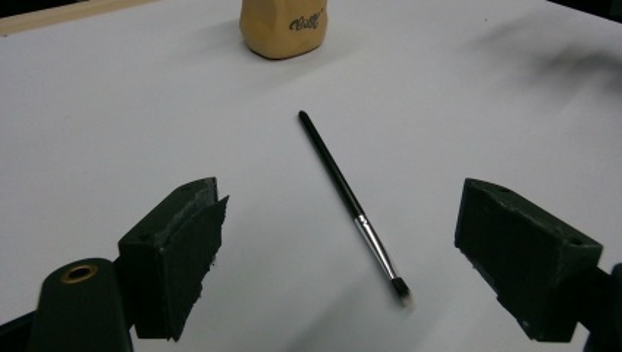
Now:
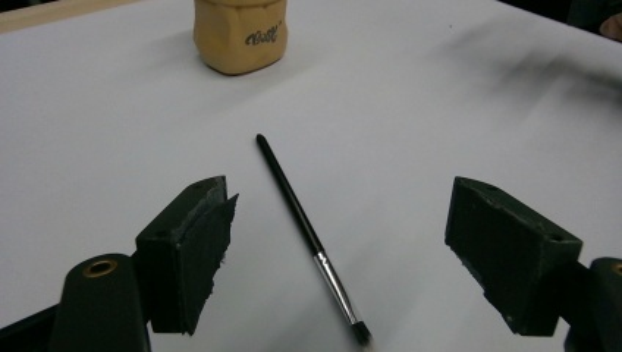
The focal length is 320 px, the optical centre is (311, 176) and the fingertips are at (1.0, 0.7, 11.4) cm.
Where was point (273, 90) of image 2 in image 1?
[314, 73]
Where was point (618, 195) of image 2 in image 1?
out of view
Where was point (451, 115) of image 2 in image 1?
[484, 104]
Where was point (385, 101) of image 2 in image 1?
[420, 88]
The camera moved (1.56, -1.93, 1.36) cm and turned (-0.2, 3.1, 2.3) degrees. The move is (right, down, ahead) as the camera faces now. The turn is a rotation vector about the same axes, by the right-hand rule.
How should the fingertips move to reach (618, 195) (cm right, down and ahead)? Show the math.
In image 1: out of view, so can't triangulate
Depth ≈ 24.3 cm
Right of the camera ≈ 23.6 cm
Down from the camera ≈ 1.5 cm
Offset = (right, down, depth) − fingertips = (23.6, 1.5, 24.3) − (1.0, 0.7, 11.4) = (22.6, 0.8, 12.9) cm
Would closing now pinch that exact spot? no
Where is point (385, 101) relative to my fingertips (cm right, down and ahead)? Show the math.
In image 1: (420, 88)
Lens distortion: small
Without the rotation = (420, 88) rotated by (0.2, -3.1, -2.3) degrees = (398, 84)
Disparity in y = 84 − 101 = -17 px
Pixels from centre = 84 − 176 = -92 px
Depth = (focal length × move down − pixels from centre × move ahead) ÷ disparity = (320 × (-1.93) − (-92) × 1.36) ÷ (-17) = (-617.6 − (-125.12)) ÷ (-17) = -492.48 ÷ (-17) = 29.0 cm
Right of the camera = (x − centre x) × depth ÷ focal length = (385 − 311) × 29.0 ÷ 320 = 6.7 cm
Down from the camera = (y − centre y) × depth ÷ focal length = (101 − 176) × 29.0 ÷ 320 = -6.8 cm
Offset = (right, down, depth) − fingertips = (6.7, -6.8, 29.0) − (1.0, 0.7, 11.4) = (5.7, -7.5, 17.6) cm
Would closing now pinch that exact spot? no
